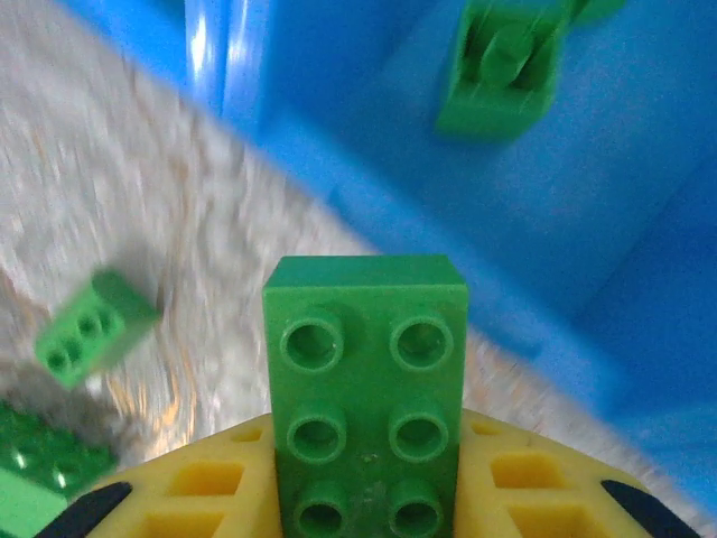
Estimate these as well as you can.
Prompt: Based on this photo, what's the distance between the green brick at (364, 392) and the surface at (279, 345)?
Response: 1.5 cm

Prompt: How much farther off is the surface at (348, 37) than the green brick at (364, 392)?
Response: 6.7 cm

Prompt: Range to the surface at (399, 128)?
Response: 17.9 cm

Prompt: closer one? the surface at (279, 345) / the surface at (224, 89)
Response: The surface at (279, 345)

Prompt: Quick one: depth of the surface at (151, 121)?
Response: 18.3 cm

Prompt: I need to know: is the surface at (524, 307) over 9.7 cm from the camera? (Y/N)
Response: Y

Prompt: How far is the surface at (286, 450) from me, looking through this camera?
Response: 7.3 cm

